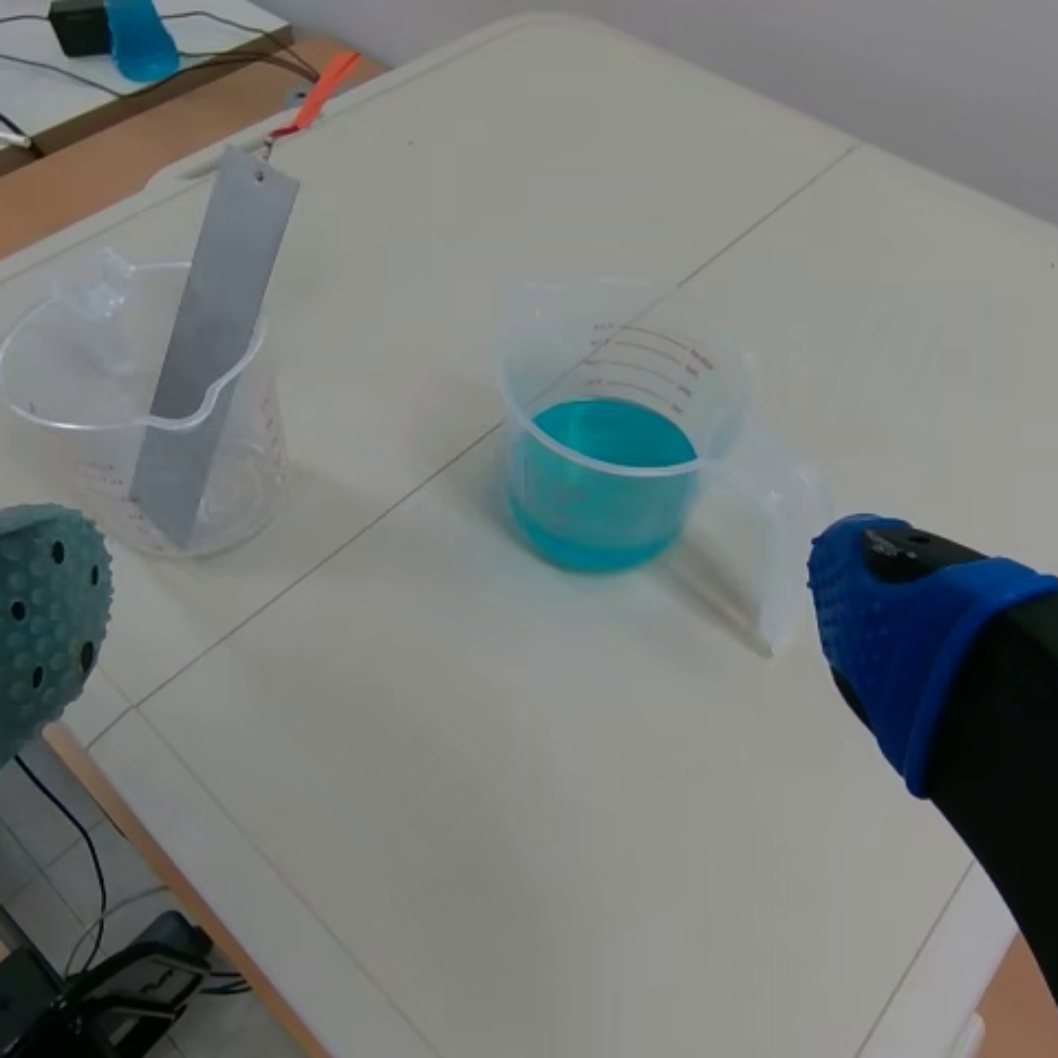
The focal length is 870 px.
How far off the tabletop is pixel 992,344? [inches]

~0.0 inches.

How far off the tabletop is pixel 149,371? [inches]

~1.5 inches.

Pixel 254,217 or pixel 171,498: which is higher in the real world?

Pixel 254,217.

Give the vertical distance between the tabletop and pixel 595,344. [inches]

~2.4 inches.

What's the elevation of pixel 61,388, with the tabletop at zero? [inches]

~2.3 inches.

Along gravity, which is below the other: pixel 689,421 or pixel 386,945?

Pixel 386,945.

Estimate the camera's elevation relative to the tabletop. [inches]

~11.9 inches.

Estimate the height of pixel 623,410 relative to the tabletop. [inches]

~1.2 inches.

